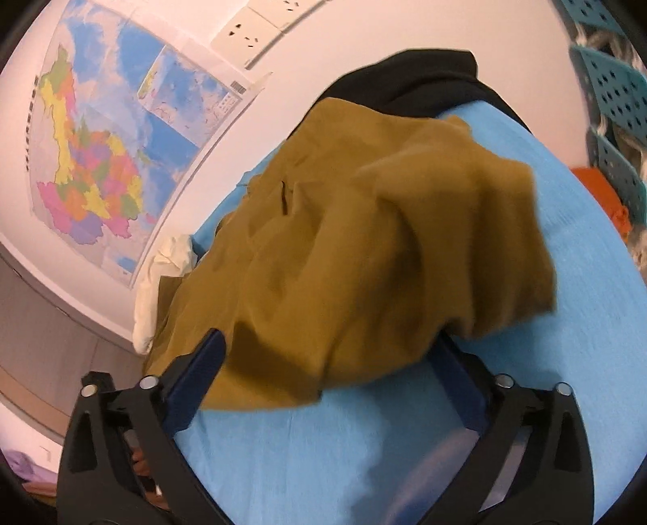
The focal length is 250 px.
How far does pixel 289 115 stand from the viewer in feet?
1.140

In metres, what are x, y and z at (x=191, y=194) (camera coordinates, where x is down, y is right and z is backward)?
(-0.145, -0.276, -0.460)

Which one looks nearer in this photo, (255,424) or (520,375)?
(520,375)

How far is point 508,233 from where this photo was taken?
2.48 inches

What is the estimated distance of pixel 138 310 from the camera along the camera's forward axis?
0.510 m

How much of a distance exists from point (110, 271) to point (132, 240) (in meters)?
0.292

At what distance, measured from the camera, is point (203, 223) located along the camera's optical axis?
51.8cm

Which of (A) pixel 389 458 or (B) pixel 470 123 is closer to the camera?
(A) pixel 389 458

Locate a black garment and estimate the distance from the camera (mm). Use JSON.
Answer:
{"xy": [409, 85], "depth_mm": 203}

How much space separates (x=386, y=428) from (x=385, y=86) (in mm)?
314

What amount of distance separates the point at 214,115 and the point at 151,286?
408mm

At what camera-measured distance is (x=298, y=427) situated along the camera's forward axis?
134mm

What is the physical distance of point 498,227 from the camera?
0.064m

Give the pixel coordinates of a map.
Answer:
(105,162)

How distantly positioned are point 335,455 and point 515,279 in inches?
4.98

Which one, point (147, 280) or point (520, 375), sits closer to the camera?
point (520, 375)

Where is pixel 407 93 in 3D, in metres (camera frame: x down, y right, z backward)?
(-0.176, 0.089, -0.204)

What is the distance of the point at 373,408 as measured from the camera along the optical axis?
11.3 cm

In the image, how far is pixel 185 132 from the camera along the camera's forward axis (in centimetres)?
35.6
